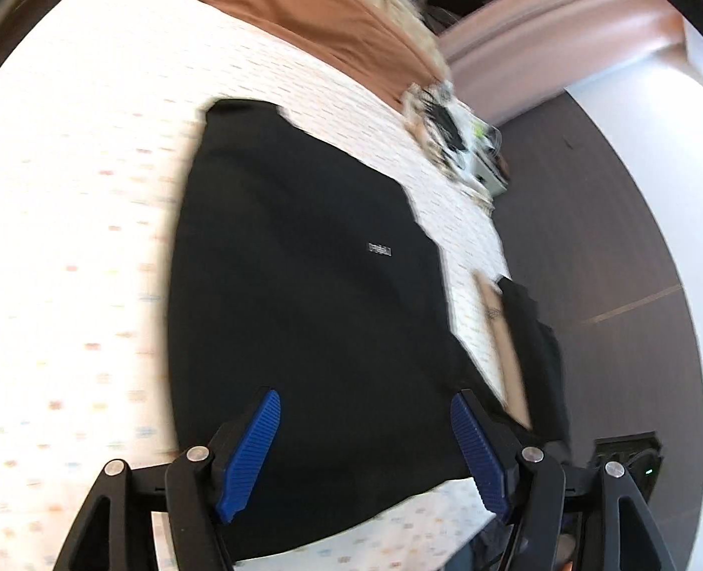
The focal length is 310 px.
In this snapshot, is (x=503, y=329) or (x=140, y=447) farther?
(x=503, y=329)

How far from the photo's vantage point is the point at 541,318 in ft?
4.372

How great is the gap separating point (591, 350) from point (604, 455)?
138.8cm

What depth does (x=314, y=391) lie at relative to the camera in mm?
219

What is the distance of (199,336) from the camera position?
0.597ft

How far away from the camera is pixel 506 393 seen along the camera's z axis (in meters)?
0.478

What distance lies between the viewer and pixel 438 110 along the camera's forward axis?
71.1cm

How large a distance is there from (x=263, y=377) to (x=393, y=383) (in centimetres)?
13.0

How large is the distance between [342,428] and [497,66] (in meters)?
1.781

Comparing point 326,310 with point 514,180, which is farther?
point 514,180

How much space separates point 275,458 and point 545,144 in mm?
1960

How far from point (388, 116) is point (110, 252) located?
24.63 inches

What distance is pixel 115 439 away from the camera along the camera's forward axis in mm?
129

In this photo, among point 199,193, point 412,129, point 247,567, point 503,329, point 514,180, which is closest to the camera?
point 247,567

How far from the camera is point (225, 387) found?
177 mm

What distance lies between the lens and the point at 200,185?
8.97 inches

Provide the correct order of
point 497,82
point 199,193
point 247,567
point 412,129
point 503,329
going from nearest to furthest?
1. point 247,567
2. point 199,193
3. point 503,329
4. point 412,129
5. point 497,82

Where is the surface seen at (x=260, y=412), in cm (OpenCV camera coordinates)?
(-3.0, 4.1, 9.3)

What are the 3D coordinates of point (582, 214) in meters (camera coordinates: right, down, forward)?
(1.177, -0.398, 1.244)

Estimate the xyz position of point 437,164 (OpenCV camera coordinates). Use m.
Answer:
(0.198, -0.288, 0.669)

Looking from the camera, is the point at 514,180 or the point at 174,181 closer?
the point at 174,181

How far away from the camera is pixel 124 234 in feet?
0.606

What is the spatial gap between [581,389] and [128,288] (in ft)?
5.297
